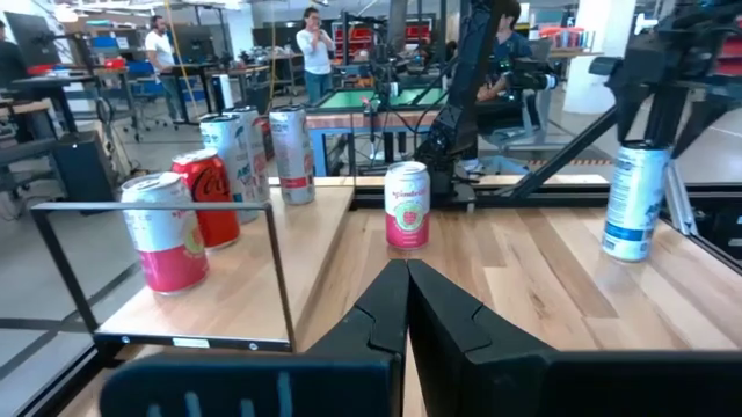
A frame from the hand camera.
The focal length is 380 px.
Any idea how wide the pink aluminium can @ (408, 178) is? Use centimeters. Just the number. 6.3
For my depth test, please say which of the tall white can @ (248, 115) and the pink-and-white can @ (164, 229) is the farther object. tall white can
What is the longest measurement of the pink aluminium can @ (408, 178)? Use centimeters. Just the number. 12.9
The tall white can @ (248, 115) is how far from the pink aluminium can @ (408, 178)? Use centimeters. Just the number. 26.2
